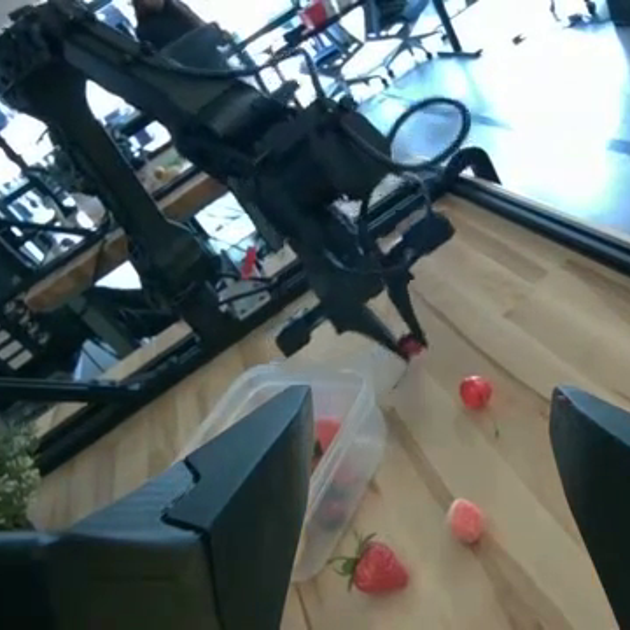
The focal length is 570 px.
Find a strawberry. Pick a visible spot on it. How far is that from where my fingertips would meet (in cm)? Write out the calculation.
Where the fingertips would meet: at (447, 413), depth ≈ 10.9 cm
Strawberry: at (373, 569), depth ≈ 36.7 cm
Ahead = object depth − fingertip depth = 36.7 − 10.9 = 25.8 cm
Right of the fingertips ≈ -2.3 cm
Down from the fingertips ≈ 14.4 cm
Distance = √(ahead² + right² + down²) = √(25.8² + (-2.3)² + 14.4²) = 29.6 cm
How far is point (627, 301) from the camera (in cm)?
46.4
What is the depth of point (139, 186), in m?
0.63
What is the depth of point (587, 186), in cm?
218.8
